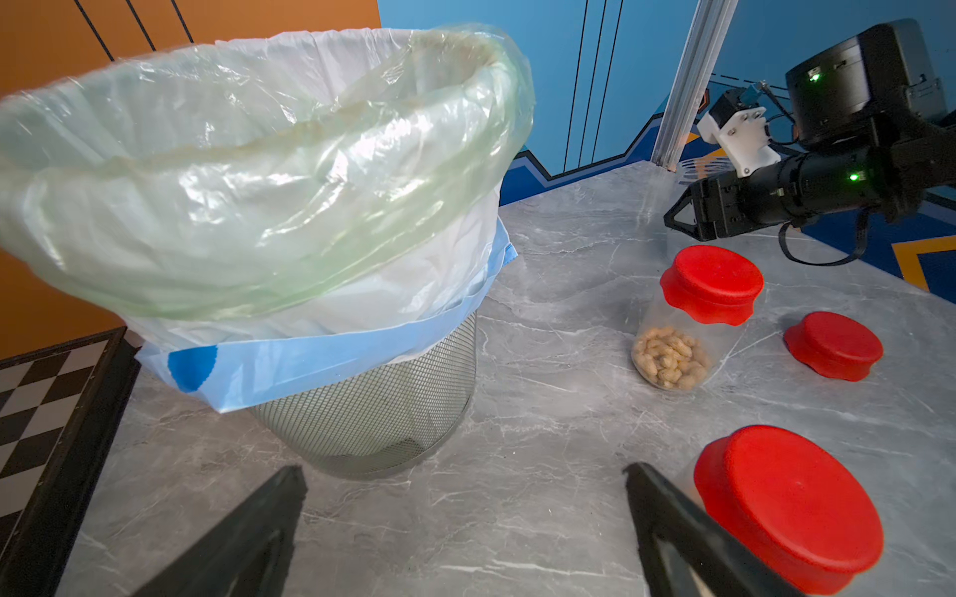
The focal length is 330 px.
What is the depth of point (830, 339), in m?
0.35
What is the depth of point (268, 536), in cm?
7.7
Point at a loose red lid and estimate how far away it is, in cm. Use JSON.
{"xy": [832, 344], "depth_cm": 34.6}
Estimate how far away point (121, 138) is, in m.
0.21
